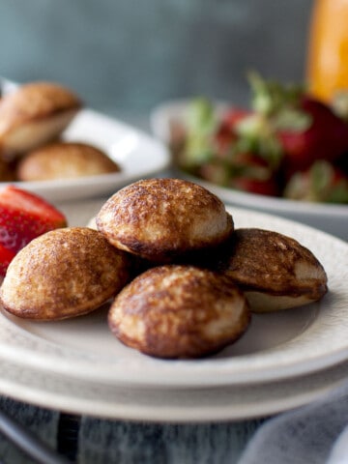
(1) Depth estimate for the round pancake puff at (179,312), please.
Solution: 36.2 cm
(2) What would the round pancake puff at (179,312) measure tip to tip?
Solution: 4.7 cm
